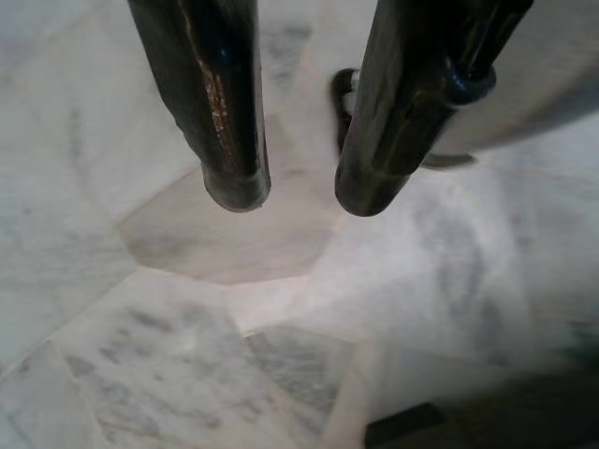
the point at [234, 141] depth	6.5 centimeters
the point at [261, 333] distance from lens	62.9 centimeters
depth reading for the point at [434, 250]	60.8 centimeters
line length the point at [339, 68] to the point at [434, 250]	33.2 centimeters
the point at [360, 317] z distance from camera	61.9 centimeters
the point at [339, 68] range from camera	58.2 centimeters
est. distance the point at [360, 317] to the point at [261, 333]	17.0 centimeters
